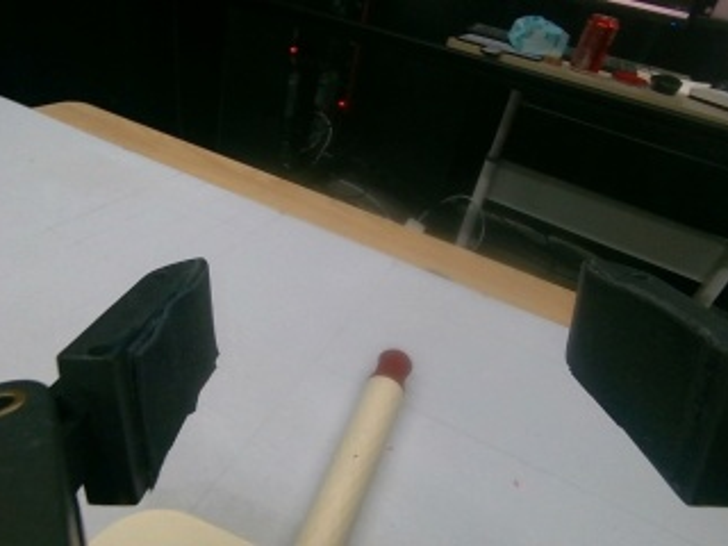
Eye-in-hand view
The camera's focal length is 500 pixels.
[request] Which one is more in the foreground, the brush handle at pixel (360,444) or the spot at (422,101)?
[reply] the brush handle at pixel (360,444)
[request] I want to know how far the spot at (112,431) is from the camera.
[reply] 65 mm
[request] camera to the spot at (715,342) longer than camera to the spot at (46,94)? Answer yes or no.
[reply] no
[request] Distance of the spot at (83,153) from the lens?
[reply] 490 mm
